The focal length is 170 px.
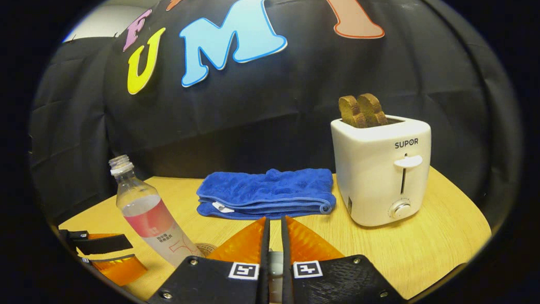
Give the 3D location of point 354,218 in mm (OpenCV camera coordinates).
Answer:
(131, 119, 216)

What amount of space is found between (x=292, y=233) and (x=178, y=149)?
553mm

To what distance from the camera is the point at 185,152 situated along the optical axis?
0.528m

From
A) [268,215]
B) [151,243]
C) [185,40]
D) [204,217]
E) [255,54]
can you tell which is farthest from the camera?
[185,40]

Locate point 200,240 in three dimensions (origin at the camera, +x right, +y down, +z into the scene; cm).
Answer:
(-12.6, 18.2, 24.1)

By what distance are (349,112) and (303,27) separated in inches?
11.93

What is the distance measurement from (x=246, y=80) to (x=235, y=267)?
1.424 ft

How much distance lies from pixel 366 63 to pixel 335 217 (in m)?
0.406

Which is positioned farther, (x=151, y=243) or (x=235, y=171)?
(x=235, y=171)

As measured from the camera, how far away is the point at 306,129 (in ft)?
1.319

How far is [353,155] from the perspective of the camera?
196 mm

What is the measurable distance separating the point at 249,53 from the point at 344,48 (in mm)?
249

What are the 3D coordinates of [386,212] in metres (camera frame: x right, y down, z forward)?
(0.161, 0.097, 0.175)

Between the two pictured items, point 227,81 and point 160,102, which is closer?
point 227,81

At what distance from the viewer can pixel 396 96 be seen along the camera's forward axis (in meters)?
0.312

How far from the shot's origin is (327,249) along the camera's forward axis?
8.6cm

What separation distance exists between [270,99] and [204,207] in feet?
1.088

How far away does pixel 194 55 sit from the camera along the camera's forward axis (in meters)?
0.406

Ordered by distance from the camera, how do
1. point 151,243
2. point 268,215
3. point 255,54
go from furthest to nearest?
point 255,54 > point 268,215 > point 151,243

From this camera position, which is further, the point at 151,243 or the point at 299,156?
the point at 299,156

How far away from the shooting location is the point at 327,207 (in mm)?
257

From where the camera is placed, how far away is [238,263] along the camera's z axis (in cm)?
7.0

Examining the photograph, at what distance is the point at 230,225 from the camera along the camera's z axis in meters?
0.283
